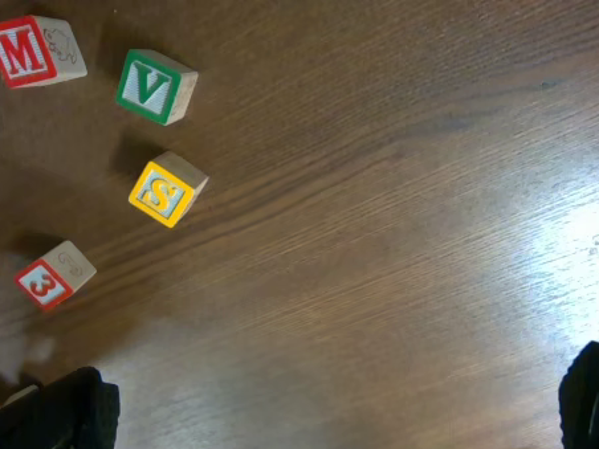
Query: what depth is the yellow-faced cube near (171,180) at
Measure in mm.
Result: About 247 millimetres.
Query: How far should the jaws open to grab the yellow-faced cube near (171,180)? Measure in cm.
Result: About 3.2 centimetres.
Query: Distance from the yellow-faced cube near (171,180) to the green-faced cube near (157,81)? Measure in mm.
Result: About 54 millimetres.
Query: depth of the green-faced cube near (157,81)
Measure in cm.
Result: About 22.6 centimetres.
